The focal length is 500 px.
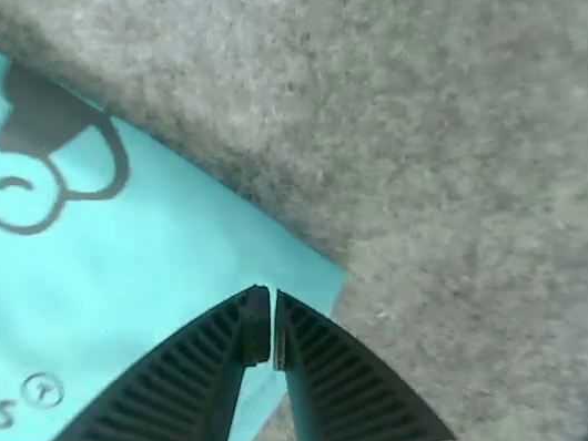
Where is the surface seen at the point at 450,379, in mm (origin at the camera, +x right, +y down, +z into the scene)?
(52, 53, 166)

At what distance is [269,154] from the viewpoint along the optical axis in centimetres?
14.5

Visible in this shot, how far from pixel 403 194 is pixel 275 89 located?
0.05 meters

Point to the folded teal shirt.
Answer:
(105, 287)

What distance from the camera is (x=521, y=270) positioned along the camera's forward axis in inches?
5.99

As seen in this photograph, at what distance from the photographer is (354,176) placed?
146 mm

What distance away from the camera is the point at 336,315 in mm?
159

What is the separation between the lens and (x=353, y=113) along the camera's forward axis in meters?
0.14

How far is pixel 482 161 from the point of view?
0.468ft

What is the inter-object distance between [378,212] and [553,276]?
5.8cm

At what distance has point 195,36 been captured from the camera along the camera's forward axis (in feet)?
0.44

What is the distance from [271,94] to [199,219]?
0.04 meters

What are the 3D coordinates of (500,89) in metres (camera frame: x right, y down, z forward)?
(0.057, -0.036, 0.137)

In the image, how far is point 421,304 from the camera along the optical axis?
0.515ft

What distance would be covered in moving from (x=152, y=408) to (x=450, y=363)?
10.9 cm

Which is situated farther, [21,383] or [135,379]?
[21,383]

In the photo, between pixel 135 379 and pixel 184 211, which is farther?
pixel 184 211

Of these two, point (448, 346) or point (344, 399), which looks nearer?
point (344, 399)
